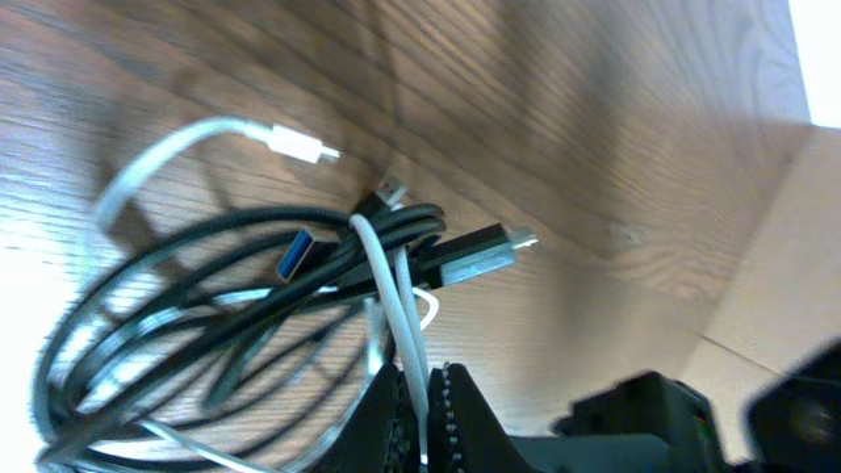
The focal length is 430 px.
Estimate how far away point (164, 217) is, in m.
0.164
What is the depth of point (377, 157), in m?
0.214
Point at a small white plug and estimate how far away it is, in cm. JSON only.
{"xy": [287, 142], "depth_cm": 18.3}
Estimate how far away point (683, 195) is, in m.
0.481
